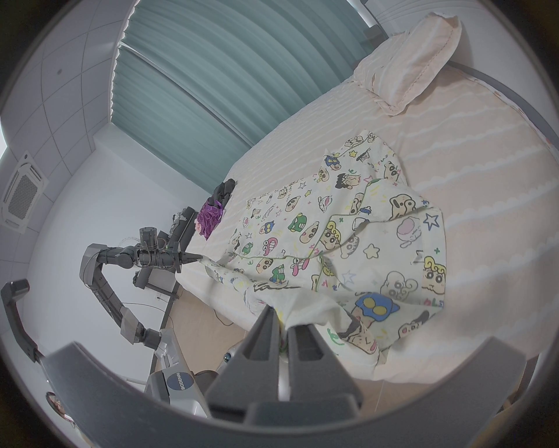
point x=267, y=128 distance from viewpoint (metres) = 1.55
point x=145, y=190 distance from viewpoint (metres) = 2.07
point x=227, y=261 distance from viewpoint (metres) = 0.50
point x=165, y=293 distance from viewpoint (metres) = 2.06
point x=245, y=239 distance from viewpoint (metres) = 0.49
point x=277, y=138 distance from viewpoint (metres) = 0.98
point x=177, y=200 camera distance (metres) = 2.45
